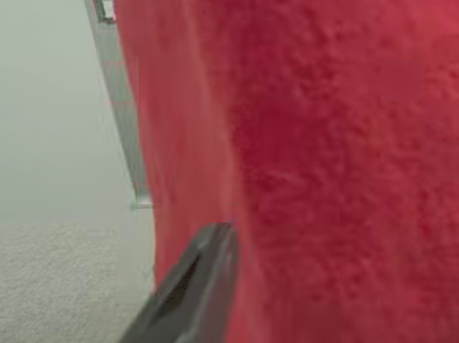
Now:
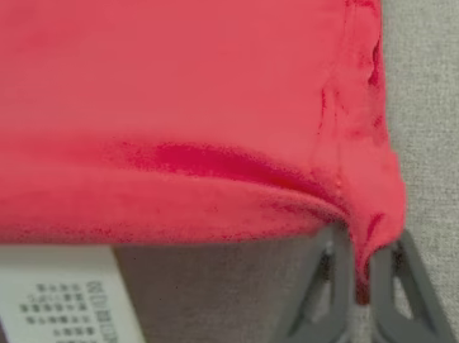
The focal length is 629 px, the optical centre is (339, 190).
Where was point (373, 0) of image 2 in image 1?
hidden
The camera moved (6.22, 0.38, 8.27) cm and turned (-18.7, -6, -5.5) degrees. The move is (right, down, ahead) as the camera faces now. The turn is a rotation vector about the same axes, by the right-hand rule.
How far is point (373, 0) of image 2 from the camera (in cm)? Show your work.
Same point in image 1: hidden, so can't triangulate
Depth by eye ≈ 28.6 cm
